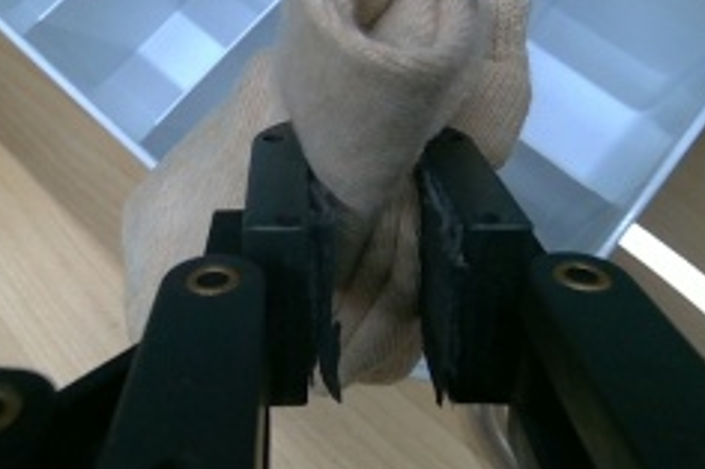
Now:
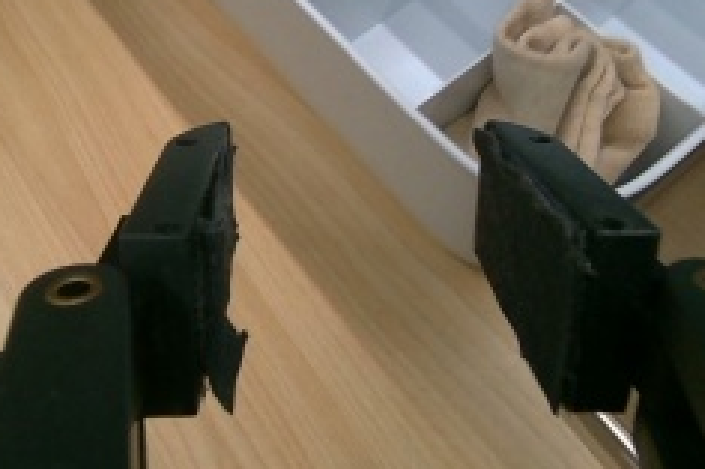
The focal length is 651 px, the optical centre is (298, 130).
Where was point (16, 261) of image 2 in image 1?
out of view
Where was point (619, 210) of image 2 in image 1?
on the gripper
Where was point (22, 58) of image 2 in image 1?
out of view
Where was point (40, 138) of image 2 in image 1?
out of view
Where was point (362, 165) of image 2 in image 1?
hidden
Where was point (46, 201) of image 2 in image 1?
out of view
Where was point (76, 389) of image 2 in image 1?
on the gripper
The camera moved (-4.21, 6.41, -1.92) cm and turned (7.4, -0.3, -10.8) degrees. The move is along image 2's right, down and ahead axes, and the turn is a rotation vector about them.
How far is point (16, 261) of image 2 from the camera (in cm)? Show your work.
Match in image 1: out of view, so can't triangulate
Depth ≈ 24.4 cm
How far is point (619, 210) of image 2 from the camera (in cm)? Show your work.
Match in image 1: it moves with the camera, so can't triangulate
Depth ≈ 7.2 cm
